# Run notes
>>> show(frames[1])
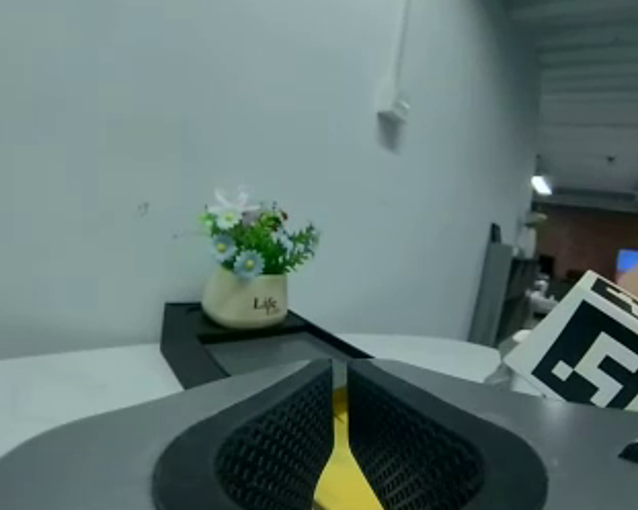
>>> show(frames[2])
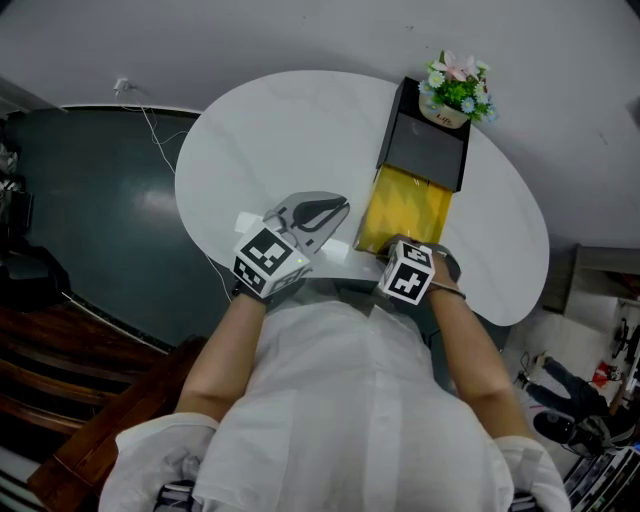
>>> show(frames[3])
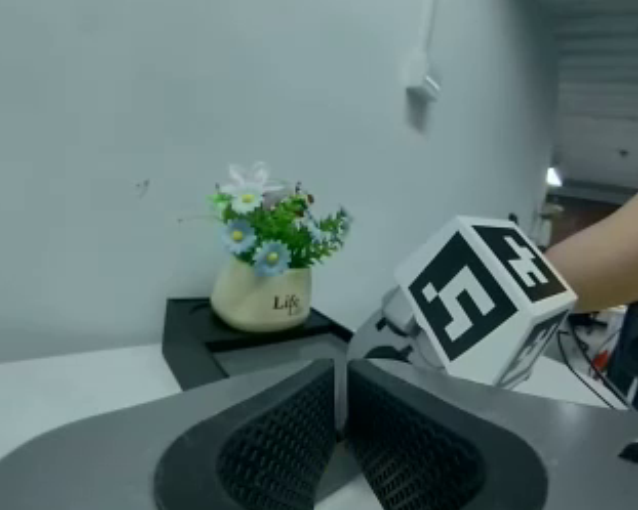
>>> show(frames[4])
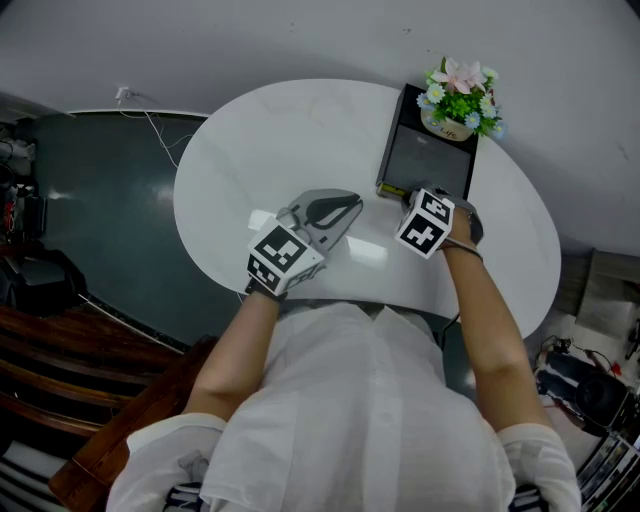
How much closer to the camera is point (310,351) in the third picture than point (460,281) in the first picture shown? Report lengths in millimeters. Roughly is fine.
922 mm
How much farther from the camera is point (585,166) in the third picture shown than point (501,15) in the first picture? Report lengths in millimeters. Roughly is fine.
2462 mm
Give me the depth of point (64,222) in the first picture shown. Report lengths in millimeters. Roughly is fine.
about 360 mm
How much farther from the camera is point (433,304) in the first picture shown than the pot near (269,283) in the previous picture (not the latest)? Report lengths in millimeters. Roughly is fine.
808 mm
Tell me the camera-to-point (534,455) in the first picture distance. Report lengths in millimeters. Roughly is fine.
about 52 mm
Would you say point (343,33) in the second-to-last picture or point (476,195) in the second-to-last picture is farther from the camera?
point (476,195) in the second-to-last picture
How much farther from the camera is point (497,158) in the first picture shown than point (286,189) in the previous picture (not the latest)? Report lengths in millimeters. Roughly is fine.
1038 mm
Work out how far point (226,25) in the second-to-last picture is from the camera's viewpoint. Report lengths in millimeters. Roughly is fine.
about 352 mm
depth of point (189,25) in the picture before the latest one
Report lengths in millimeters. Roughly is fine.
about 322 mm
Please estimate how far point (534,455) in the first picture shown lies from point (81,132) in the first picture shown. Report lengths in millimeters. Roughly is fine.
about 514 mm
